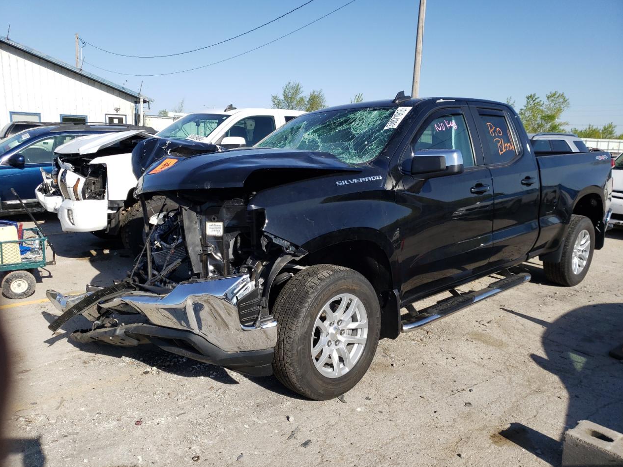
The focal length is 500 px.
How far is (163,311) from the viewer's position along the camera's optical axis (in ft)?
9.29

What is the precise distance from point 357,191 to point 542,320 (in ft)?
8.97

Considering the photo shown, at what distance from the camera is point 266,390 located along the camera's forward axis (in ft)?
11.4

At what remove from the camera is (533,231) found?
4.97m

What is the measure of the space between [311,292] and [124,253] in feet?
16.4

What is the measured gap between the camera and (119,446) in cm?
280

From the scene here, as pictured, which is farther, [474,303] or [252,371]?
[474,303]

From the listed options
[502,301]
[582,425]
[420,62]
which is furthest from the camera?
[420,62]

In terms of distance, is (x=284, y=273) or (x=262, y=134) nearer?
(x=284, y=273)

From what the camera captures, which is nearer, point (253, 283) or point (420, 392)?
point (253, 283)

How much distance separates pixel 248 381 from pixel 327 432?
2.79 feet

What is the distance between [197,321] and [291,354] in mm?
607

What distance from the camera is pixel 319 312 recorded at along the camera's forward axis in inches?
122

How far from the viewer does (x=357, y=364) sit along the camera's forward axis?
3.39 m

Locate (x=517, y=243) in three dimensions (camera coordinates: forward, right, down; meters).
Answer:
(4.81, 1.96, 0.09)

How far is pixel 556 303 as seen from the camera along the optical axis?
548 cm

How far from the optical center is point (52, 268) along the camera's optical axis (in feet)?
21.1

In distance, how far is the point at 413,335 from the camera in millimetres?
4532

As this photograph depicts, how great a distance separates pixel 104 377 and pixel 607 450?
3.12 metres

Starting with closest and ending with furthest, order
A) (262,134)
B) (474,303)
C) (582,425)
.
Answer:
(582,425) < (474,303) < (262,134)

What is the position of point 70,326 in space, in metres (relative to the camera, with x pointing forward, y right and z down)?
(4.48, -2.15, 0.83)

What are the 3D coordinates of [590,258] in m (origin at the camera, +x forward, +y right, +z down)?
(6.18, 3.42, 0.30)

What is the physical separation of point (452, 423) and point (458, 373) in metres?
0.72
